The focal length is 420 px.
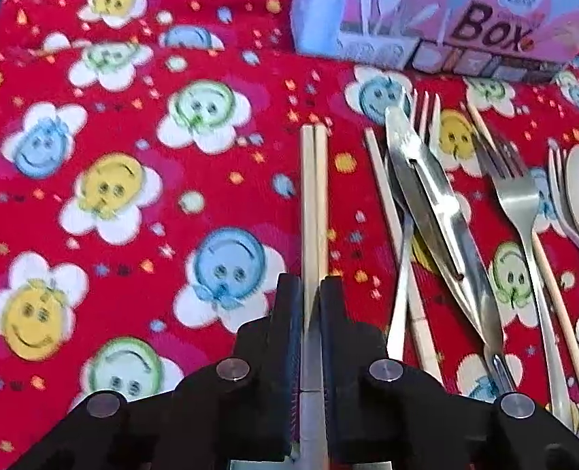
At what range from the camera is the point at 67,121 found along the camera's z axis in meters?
0.161

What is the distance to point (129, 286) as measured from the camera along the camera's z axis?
14.1 cm

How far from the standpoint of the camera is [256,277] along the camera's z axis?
150 millimetres

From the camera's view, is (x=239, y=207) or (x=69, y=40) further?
(x=69, y=40)

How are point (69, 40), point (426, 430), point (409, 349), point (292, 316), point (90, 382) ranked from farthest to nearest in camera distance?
point (69, 40), point (409, 349), point (90, 382), point (292, 316), point (426, 430)

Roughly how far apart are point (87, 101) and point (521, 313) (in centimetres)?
21.1

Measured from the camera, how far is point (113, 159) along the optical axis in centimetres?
15.8

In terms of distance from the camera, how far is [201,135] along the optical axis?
0.169 m

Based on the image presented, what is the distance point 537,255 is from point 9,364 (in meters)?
0.219

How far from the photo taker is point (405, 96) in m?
0.195

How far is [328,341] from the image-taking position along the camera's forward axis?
93 millimetres

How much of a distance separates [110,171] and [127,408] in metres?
0.110

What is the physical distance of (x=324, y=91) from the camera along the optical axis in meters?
0.189

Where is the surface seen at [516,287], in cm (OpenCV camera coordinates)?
(9.7, 2.5, 16.3)

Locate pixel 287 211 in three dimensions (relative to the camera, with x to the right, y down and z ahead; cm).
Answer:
(-0.1, -0.9, 16.2)

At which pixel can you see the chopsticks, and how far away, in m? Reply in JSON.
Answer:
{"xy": [315, 203], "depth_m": 0.161}

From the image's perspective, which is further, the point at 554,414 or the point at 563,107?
the point at 563,107

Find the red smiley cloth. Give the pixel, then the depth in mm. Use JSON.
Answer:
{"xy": [65, 148], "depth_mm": 157}

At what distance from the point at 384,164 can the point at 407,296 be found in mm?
59
